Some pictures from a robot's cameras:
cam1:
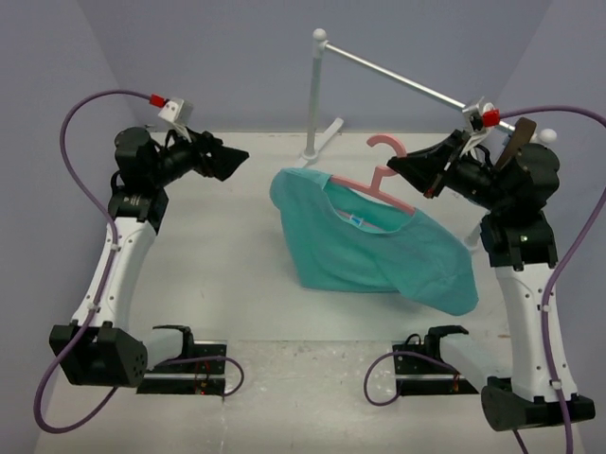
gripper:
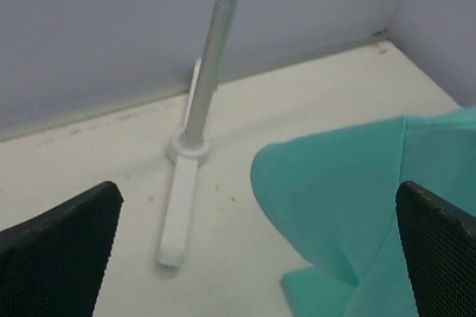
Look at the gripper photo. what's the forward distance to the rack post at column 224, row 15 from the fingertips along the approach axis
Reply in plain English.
Looks like 34.7 cm.

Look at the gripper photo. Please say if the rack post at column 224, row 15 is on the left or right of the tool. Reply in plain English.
Left, I think.

